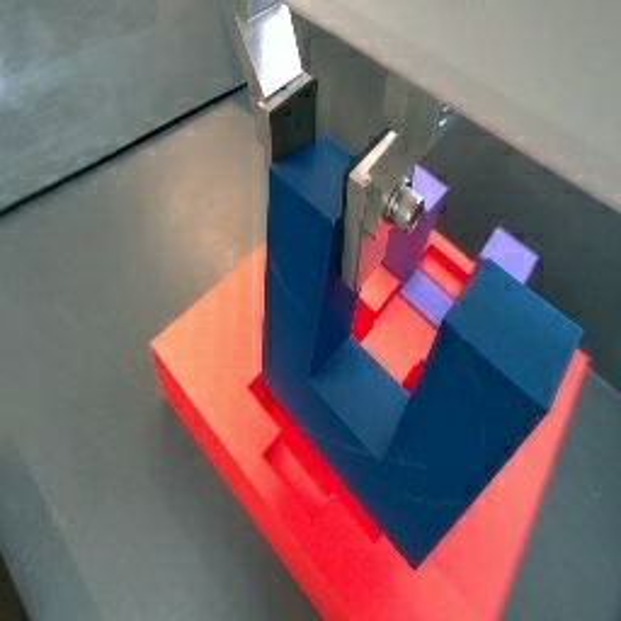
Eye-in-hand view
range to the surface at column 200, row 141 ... 44.2 centimetres.
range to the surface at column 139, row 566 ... 23.5 centimetres.
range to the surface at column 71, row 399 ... 28.0 centimetres.
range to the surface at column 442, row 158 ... 39.0 centimetres.
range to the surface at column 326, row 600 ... 20.9 centimetres.
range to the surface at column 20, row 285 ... 32.1 centimetres.
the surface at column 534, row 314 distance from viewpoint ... 11.0 centimetres.
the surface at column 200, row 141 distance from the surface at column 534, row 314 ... 41.0 centimetres.
